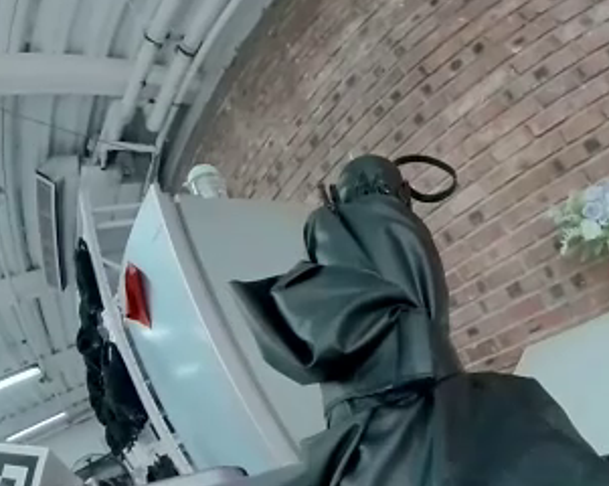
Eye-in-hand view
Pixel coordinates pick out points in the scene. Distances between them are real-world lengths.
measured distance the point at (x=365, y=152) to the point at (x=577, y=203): 71 centimetres
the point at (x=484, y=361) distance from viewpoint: 77 centimetres
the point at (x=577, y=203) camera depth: 49 centimetres
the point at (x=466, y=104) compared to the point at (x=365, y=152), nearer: The point at (x=466, y=104)
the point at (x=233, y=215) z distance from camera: 87 centimetres
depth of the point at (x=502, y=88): 72 centimetres
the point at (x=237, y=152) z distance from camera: 163 centimetres
